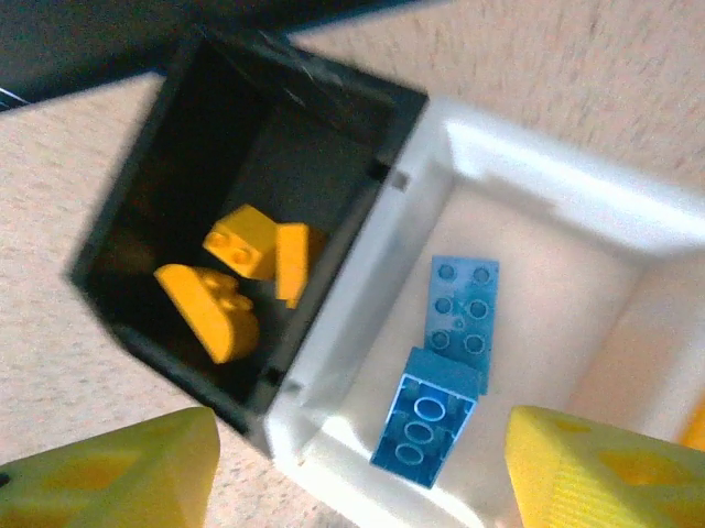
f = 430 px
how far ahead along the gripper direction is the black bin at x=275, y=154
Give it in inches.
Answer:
7.7 inches
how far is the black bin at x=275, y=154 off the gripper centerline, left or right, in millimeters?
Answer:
left 49 millimeters
